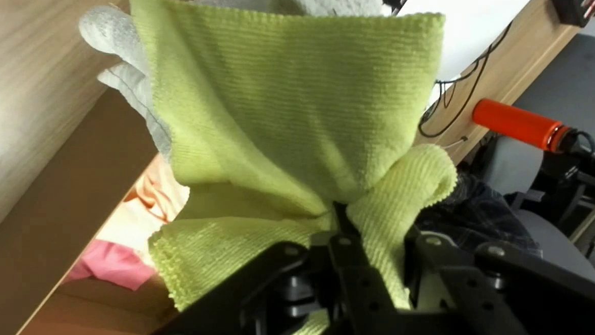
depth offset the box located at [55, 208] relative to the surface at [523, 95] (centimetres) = -90.9
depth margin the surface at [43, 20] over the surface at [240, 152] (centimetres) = 32.3
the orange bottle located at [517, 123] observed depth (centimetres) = 99.5
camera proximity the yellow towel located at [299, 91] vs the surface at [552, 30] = yellow towel located at [299, 91]
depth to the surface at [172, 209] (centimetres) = 60.4
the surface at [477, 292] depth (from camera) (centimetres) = 9.2
